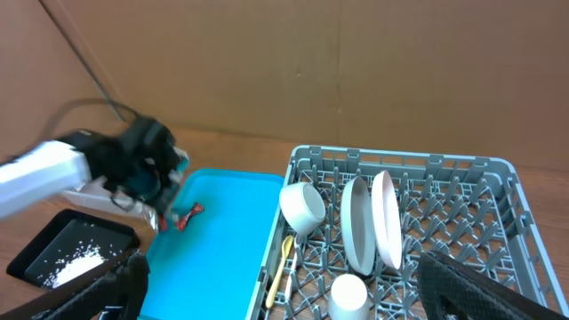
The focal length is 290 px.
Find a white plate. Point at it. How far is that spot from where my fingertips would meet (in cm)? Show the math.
Where the fingertips would meet: pixel (281, 264), depth ≈ 9.5 cm
White plate: pixel (360, 252), depth ≈ 53.5 cm
Forward = object depth - fingertip depth = 53.5 - 9.5 = 44.0 cm
Right of the fingertips ≈ 14.6 cm
Down from the fingertips ≈ 13.9 cm
Distance = √(forward² + right² + down²) = √(44.0² + 14.6² + 13.9²) = 48.4 cm
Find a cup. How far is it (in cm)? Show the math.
Position in the image: (303, 208)
Edges: (289, 185), (315, 227)
Span in the image = √((315 - 289)² + (227 - 185)²) = 49 px
Actual span ≈ 10.4 cm
Depth = focal length × actual span / span in the image = 290 × 10.4 / 49 = 61.6 cm
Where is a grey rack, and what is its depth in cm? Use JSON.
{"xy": [467, 219], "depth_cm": 63.4}
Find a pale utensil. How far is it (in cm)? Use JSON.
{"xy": [287, 243], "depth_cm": 63.2}
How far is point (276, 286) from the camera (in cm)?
57.4
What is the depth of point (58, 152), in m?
0.39
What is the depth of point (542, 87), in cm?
57.3
